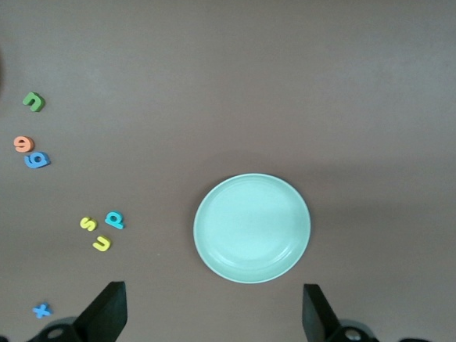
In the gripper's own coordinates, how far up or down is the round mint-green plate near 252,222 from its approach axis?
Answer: 5.7 centimeters down.
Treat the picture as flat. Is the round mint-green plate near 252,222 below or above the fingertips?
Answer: Above.
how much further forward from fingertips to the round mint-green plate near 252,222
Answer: 36.4 centimeters.
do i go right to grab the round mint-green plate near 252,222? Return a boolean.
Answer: True
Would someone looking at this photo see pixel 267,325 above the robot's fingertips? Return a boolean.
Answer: False.
